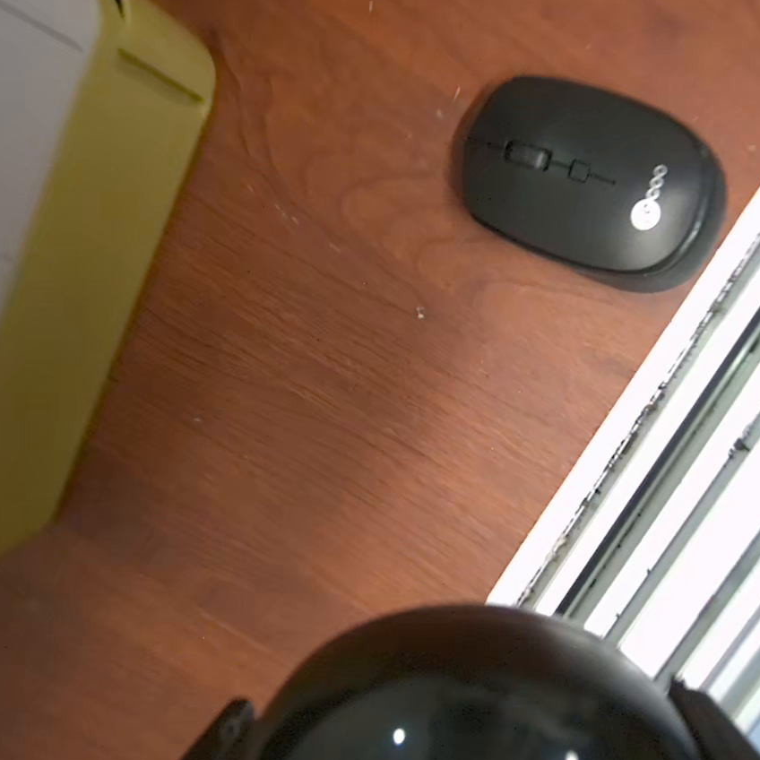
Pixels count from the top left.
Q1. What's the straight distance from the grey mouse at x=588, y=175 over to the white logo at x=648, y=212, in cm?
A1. approximately 2.5cm

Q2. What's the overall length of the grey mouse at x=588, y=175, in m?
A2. approximately 0.099m

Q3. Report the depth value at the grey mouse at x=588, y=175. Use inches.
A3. approximately 8.4in

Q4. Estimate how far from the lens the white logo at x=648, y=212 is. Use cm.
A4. approximately 21.2cm

